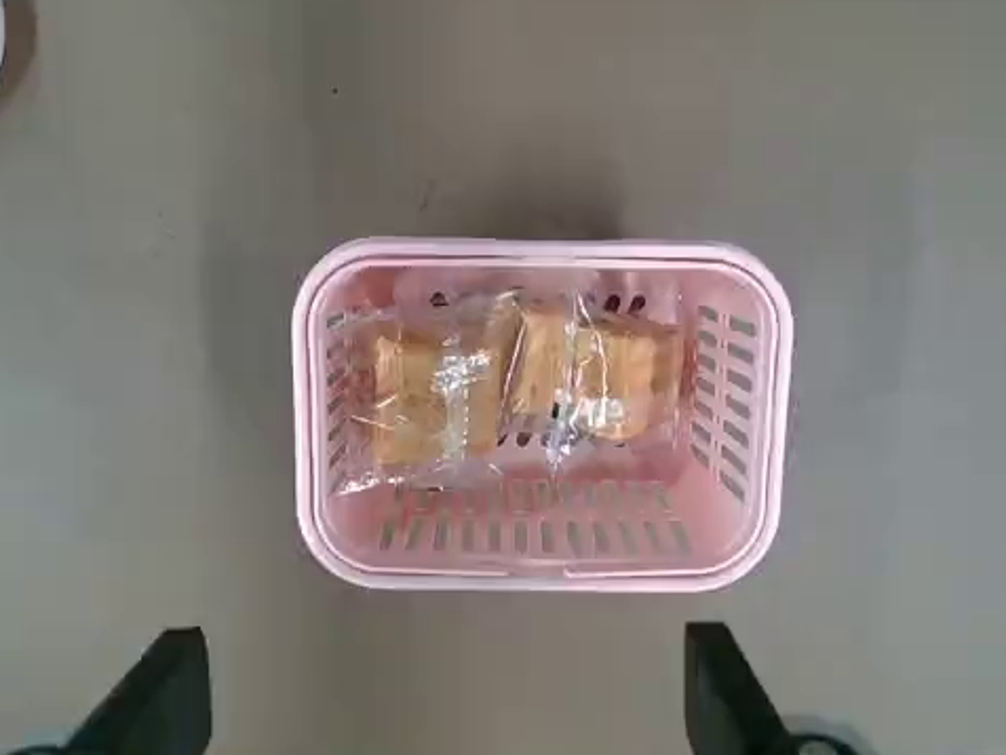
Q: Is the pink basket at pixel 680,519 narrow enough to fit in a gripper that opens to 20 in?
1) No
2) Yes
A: 2) Yes
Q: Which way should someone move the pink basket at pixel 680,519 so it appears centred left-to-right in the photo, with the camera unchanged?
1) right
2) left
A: 2) left
